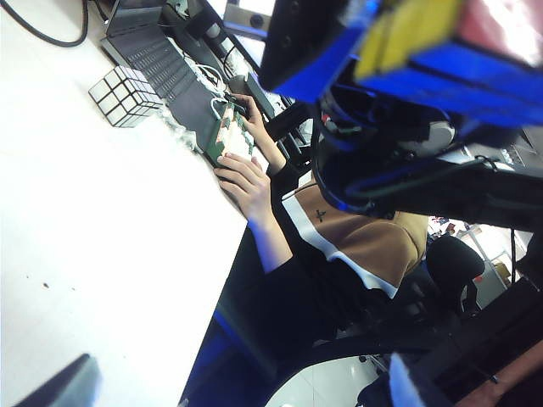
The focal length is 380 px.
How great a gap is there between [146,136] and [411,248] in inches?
20.01

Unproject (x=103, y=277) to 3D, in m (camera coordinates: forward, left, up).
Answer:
(0.349, 0.158, -0.066)

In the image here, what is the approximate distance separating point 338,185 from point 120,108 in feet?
1.17

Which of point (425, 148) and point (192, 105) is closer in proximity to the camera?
point (425, 148)

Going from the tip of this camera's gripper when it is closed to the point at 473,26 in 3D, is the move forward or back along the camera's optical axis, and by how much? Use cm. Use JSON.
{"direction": "back", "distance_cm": 2.1}

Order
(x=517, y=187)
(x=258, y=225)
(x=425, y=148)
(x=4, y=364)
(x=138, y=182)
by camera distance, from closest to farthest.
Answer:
(x=4, y=364) → (x=425, y=148) → (x=517, y=187) → (x=138, y=182) → (x=258, y=225)

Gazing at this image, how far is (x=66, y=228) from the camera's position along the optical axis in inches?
13.56

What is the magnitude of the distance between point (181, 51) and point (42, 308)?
3.015 feet

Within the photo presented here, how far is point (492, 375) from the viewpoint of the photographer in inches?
14.81

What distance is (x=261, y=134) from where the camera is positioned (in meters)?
1.12

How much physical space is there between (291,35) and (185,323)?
13.02 inches

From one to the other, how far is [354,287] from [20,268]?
0.62 meters

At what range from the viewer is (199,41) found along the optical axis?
1293 mm

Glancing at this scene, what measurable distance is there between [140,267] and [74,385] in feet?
1.10

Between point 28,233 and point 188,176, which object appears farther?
point 188,176

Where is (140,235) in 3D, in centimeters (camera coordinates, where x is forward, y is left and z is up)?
(43.0, 15.4, -3.4)

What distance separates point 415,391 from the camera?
8.1 centimetres

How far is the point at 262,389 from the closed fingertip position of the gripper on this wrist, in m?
0.73

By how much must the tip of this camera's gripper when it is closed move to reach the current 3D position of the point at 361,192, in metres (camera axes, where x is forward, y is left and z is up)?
(0.189, -0.071, 0.046)

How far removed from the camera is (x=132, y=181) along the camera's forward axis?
48.0cm

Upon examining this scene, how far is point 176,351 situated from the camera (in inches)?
14.71

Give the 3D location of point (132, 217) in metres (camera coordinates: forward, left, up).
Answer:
(0.436, 0.165, -0.015)

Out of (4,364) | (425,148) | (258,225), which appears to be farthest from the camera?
(258,225)

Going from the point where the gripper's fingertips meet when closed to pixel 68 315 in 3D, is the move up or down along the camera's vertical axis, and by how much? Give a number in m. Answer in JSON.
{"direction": "down", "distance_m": 0.047}

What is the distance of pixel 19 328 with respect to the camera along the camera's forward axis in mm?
259

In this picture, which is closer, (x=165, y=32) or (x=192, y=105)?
(x=192, y=105)

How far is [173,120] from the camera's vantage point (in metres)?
0.68
